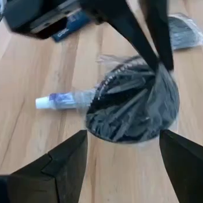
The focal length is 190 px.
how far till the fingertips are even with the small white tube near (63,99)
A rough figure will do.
0.16 m
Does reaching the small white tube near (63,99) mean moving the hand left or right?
Left
